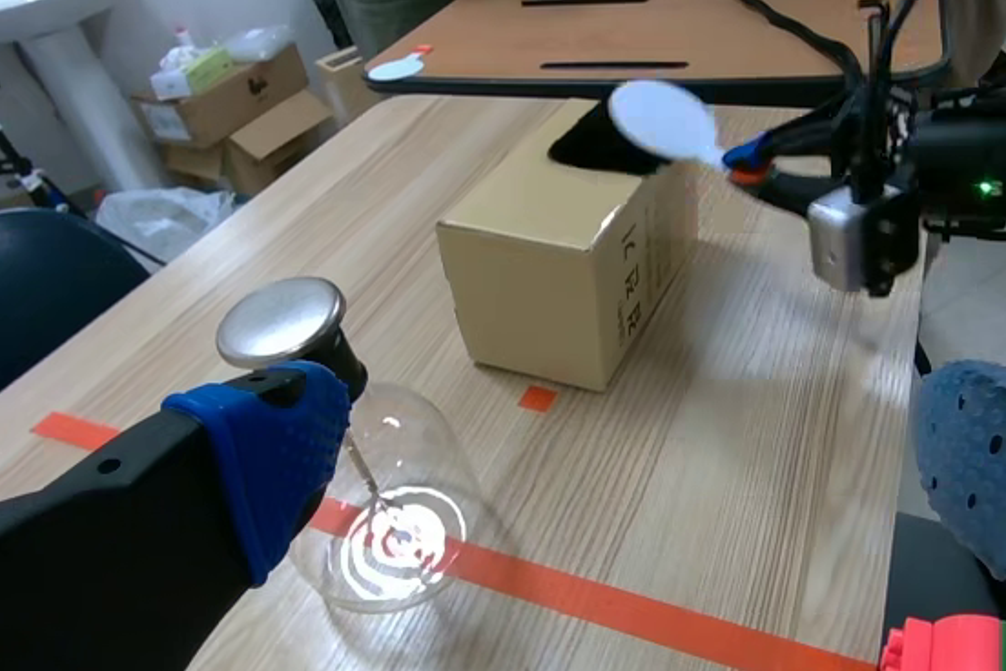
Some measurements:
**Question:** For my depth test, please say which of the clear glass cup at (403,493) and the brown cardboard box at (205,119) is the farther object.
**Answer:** brown cardboard box

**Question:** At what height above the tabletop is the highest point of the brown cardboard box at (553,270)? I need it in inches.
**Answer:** 4.1

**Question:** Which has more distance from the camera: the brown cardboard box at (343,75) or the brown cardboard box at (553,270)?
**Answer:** brown cardboard box at (343,75)

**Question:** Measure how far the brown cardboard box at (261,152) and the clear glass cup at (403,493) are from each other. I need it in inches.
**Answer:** 81.4

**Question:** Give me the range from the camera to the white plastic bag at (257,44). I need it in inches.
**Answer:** 84.2

